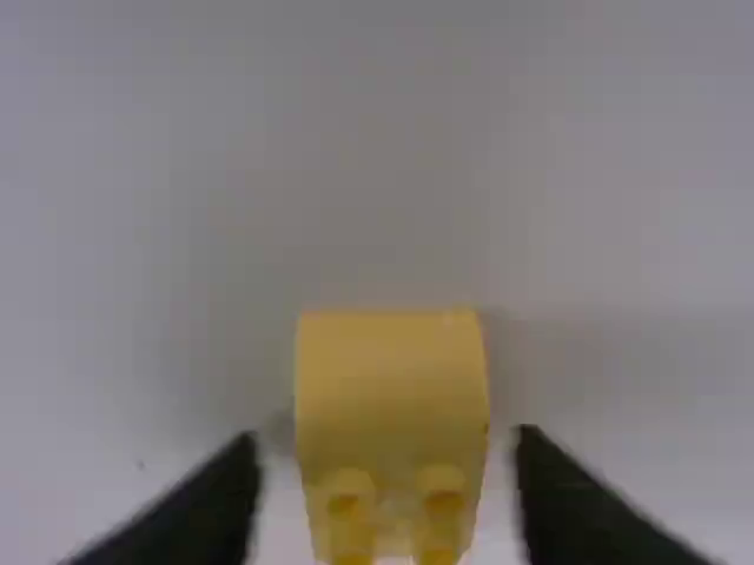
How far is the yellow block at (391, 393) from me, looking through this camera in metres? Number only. 0.074
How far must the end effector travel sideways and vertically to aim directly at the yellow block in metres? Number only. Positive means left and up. (+0.000, +0.025)
